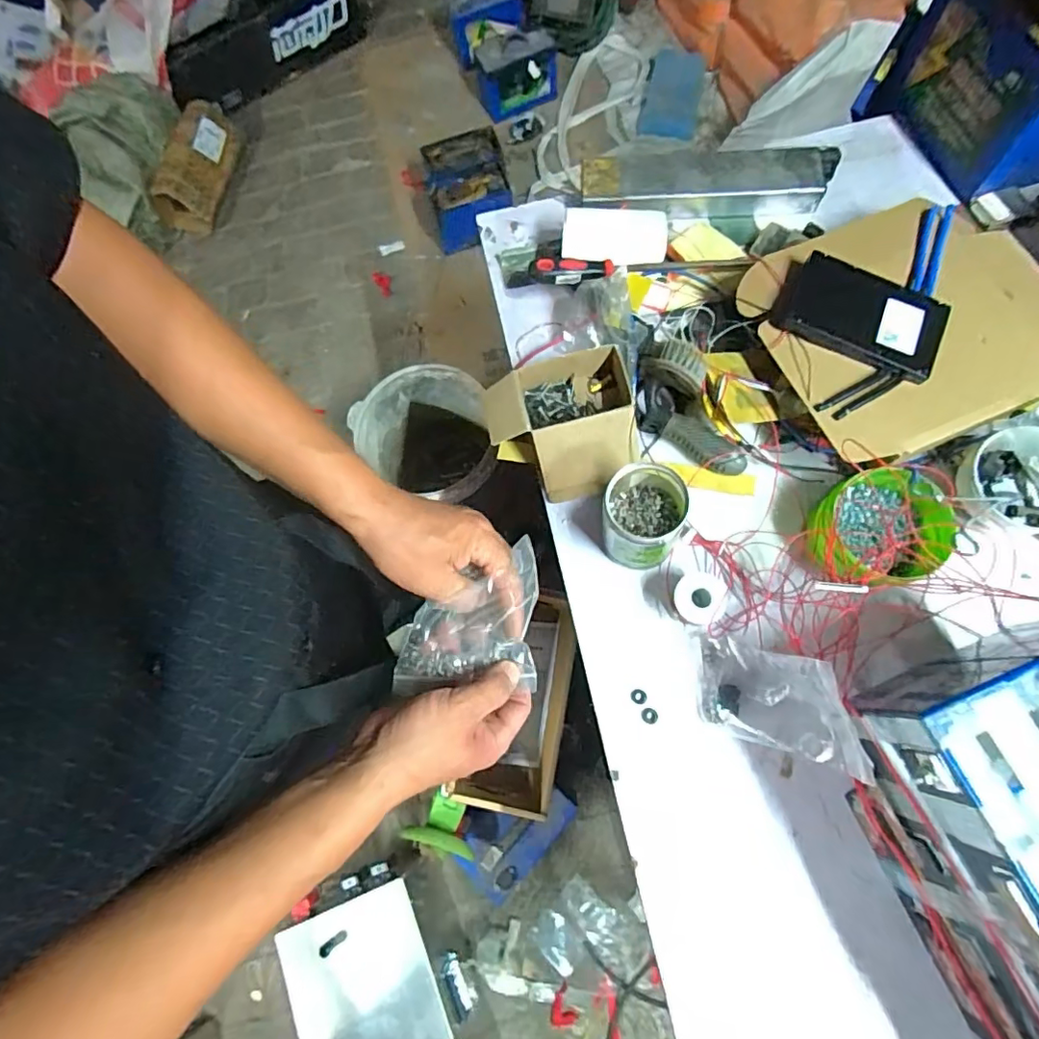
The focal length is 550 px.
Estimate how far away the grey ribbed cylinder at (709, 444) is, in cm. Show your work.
Edges: (668, 419), (742, 473)
True size ~ 10.8 cm
Apparent size = sqrt((742 - 668)**2 + (473 - 419)**2) = 92 px
Distance = focal length * true size / apparent size = 550 * 10.8 / 92 = 64.6 cm
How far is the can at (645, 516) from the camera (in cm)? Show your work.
Edges: (643, 462), (643, 570)
True size ~ 11.8 cm
Apparent size = 570 - 462 = 108 px
Distance = focal length * true size / apparent size = 550 * 11.8 / 108 = 60.1 cm
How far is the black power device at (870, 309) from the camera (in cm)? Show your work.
Edges: (782, 284), (940, 348)
True size ~ 18.7 cm
Apparent size = sqrt((940 - 782)**2 + (348 - 284)**2) = 170 px
Distance = focal length * true size / apparent size = 550 * 18.7 / 170 = 60.5 cm
